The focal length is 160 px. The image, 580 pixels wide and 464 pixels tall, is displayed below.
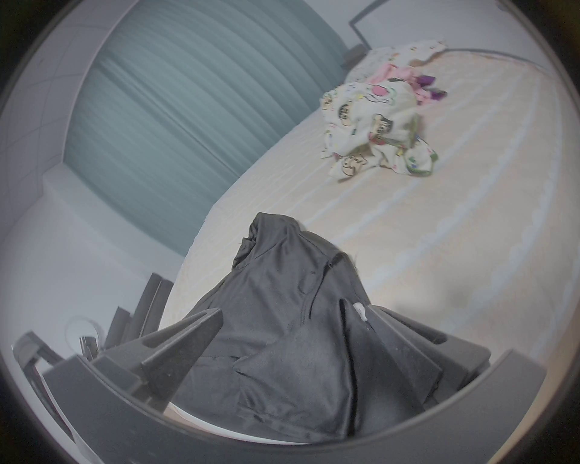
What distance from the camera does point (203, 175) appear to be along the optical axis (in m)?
1.516

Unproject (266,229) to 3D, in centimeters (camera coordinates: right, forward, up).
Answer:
(-5.2, 34.3, 0.6)

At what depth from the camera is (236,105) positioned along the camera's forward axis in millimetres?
1141

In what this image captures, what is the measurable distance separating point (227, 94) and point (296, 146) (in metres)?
1.118

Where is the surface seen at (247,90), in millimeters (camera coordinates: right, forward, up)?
(-381, 1070, 1259)

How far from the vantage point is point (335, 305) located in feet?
0.487

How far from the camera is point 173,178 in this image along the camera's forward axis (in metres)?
1.468

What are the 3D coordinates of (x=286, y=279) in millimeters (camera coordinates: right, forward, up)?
(-5, 226, -70)

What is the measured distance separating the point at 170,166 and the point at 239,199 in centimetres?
134.2

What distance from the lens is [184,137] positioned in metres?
1.222

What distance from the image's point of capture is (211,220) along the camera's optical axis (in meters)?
0.975

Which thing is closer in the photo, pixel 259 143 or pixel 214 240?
pixel 214 240

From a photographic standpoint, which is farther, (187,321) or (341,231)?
(341,231)

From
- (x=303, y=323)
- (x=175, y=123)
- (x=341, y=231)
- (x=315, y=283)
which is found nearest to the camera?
(x=303, y=323)

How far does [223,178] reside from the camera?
1568mm

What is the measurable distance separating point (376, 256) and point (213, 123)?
1.693 metres

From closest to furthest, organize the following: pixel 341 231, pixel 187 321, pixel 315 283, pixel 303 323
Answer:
pixel 187 321
pixel 303 323
pixel 315 283
pixel 341 231

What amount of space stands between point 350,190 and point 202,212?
6.465 ft

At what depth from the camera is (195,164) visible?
1421 millimetres

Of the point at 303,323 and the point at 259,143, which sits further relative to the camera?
the point at 259,143

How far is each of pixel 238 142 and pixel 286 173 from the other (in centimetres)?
118.3

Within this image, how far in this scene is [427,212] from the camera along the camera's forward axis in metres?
0.143

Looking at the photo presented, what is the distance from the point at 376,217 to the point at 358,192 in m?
0.064
